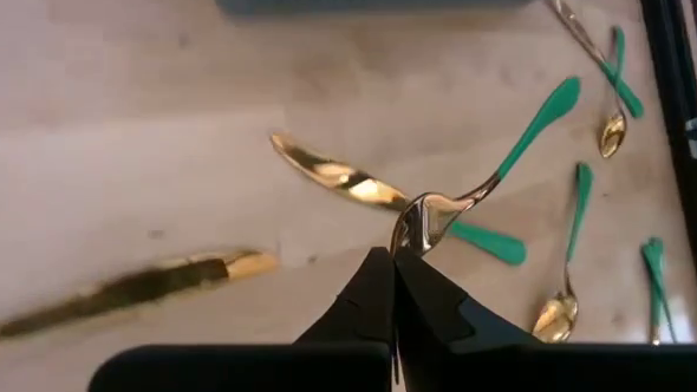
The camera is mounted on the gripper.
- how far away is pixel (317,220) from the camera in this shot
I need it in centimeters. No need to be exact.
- 23 cm
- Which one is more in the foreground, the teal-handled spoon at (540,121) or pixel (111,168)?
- Pixel (111,168)
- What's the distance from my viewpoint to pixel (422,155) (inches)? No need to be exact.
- 11 in
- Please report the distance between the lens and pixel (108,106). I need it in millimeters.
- 180 mm
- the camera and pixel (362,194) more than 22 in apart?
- No
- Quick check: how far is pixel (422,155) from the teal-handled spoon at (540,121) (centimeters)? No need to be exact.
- 16 cm
